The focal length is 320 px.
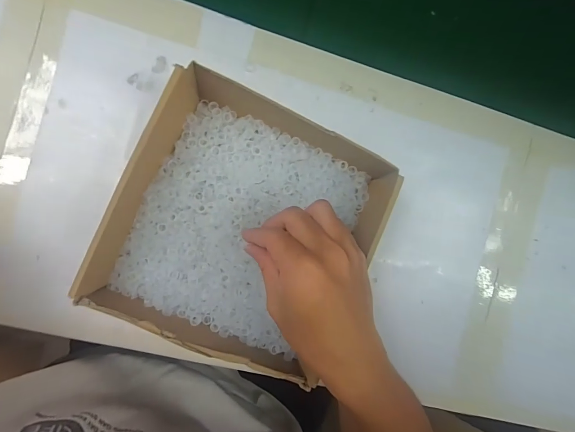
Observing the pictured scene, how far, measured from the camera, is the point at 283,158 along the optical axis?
30.9 centimetres

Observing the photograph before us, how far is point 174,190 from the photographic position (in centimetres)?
29.2

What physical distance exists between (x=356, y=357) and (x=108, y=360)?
10.22 inches

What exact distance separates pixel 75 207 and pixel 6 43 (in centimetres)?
15.7

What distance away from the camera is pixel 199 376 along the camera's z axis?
1.273 feet

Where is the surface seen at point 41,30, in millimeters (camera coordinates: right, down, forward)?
(-226, -171, 298)

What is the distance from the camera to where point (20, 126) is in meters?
0.297

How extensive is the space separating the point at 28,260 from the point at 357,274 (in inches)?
11.48

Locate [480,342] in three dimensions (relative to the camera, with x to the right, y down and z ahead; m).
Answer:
(0.217, 0.142, 0.364)

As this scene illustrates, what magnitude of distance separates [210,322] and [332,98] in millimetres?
251

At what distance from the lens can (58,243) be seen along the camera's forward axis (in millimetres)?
309

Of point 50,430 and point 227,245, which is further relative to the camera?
point 227,245

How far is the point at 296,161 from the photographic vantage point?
0.312 metres

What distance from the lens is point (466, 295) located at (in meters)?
0.361

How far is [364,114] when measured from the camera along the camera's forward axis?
34.4 centimetres

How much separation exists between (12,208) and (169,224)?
5.52 inches

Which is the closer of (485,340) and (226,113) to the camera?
(226,113)

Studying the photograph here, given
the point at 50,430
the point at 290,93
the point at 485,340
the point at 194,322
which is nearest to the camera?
the point at 50,430

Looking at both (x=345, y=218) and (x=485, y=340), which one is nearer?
(x=345, y=218)

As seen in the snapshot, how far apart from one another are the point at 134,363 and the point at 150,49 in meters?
0.324

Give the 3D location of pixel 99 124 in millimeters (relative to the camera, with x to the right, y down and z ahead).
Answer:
(-181, -88, 313)

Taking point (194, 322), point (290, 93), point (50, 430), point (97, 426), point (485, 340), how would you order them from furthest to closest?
1. point (485, 340)
2. point (290, 93)
3. point (194, 322)
4. point (97, 426)
5. point (50, 430)

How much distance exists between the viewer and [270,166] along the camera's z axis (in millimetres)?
307
